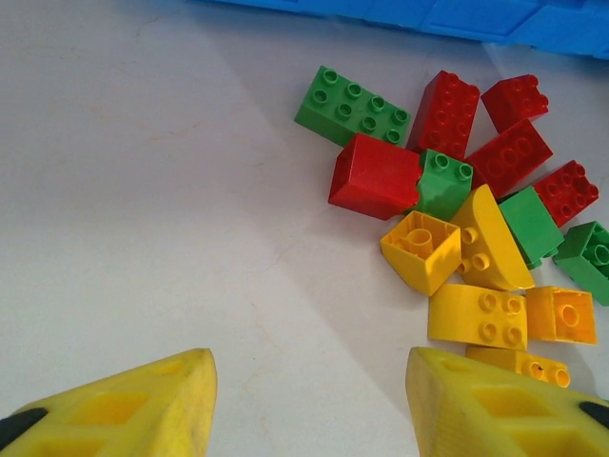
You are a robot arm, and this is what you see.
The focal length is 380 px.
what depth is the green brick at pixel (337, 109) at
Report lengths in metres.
Depth: 0.211m.

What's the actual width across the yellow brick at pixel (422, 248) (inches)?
Around 1.6in, I'd say.

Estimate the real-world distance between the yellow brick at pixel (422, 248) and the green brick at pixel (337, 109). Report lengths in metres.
Roughly 0.090m in a straight line.

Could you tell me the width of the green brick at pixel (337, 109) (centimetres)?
It measures about 3.5cm.

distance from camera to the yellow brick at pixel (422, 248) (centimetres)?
Roughly 20.5cm.

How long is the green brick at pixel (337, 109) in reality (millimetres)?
It comes to about 63mm.

